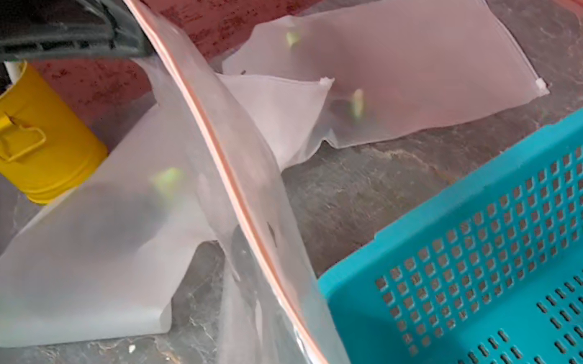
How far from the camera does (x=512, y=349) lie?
1.030 ft

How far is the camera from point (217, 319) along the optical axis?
43.6 centimetres

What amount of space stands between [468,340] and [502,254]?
6.6 centimetres

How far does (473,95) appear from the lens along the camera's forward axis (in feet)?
1.596

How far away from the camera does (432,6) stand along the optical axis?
24.04 inches

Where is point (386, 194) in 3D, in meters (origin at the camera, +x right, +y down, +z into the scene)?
(0.091, 0.011, 0.453)

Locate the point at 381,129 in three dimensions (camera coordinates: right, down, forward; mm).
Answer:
(94, -49, 489)

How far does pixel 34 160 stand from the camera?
58.1 centimetres

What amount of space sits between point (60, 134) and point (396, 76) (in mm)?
350

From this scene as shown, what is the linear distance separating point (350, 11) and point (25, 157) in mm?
383

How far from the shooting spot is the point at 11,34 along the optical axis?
232 mm

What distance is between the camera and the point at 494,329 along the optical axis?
1.070 feet

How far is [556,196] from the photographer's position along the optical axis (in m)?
0.306

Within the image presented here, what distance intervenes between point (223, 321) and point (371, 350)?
165 millimetres

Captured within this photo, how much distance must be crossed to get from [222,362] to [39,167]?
29.9cm

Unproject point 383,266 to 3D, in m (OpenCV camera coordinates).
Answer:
(0.057, 0.048, 0.287)

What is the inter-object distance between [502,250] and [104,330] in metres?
0.330

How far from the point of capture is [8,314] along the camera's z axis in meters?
0.488
